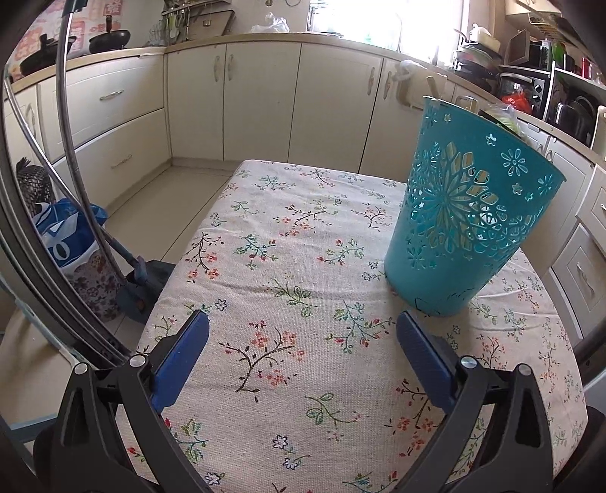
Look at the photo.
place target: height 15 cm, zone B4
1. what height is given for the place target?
The place target height is 15 cm.
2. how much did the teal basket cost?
Can't tell from the photo.
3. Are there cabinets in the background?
Yes, there are cream cabinets along the back.
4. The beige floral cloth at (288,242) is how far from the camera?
22.3 cm.
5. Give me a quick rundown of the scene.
It's a kitchen with cream cabinets running along the walls under a countertop. In front is a surface covered with a floral cloth, with a teal cutout-patterned bin standing on it. The gripper's two blue-padded fingers reach in from the bottom of the view.
